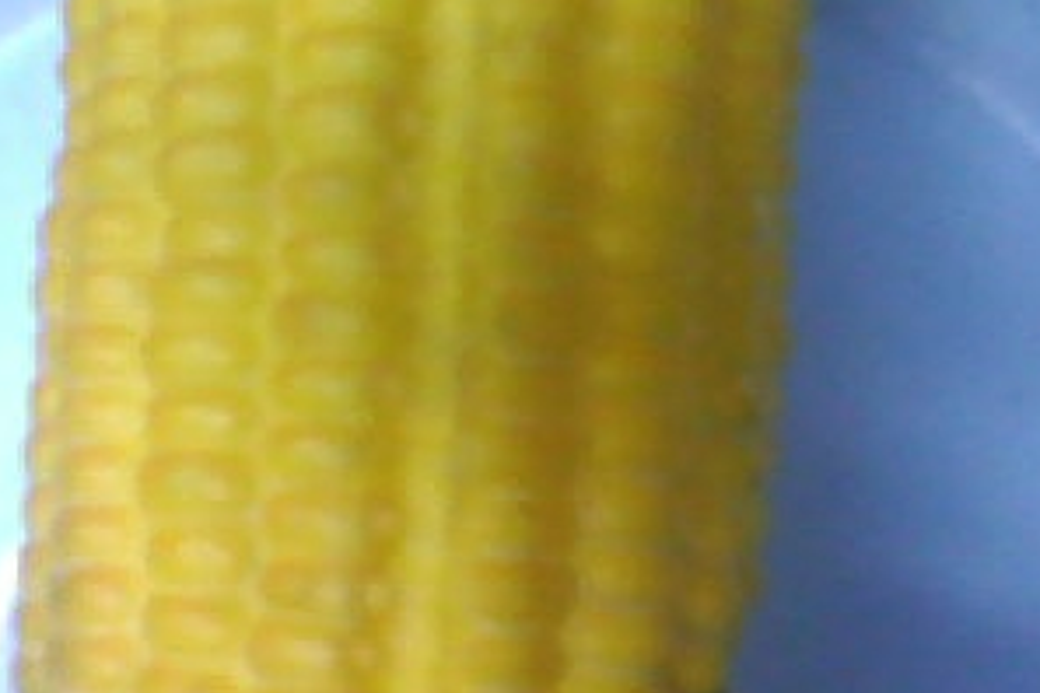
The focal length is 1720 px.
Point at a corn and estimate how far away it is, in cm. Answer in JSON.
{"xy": [414, 267], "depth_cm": 9.5}
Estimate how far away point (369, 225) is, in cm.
9.6
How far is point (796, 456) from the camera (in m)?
0.158
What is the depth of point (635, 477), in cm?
9.7
